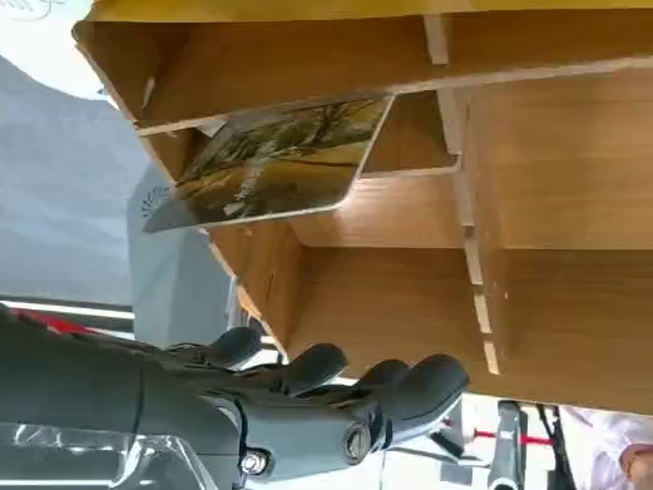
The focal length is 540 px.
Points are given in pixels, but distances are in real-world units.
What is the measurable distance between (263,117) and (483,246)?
0.081 metres

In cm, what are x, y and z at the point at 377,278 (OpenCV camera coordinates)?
(2.3, 1.6, 25.0)

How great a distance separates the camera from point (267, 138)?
0.140m

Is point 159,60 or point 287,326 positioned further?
point 287,326

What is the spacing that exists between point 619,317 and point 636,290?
0.012 meters

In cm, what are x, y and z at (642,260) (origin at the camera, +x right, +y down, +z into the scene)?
(12.1, 0.6, 21.2)

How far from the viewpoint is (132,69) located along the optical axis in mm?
165

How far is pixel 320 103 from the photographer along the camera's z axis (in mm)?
142

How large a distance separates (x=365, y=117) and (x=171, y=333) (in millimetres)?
1074

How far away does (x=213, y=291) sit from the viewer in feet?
3.949

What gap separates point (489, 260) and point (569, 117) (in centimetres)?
5.3

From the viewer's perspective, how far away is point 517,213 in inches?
8.53

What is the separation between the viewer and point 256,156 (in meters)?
0.134

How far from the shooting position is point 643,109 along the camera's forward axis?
0.169 meters

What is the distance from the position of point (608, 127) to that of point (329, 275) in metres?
0.133

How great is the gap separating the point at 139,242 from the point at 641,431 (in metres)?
1.022

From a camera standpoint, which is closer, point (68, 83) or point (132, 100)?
point (132, 100)

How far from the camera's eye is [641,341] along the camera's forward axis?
202 mm

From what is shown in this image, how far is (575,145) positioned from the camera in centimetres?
18.5

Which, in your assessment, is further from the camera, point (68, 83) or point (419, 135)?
point (68, 83)

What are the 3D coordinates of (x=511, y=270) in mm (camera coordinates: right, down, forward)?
(77, 10, 229)
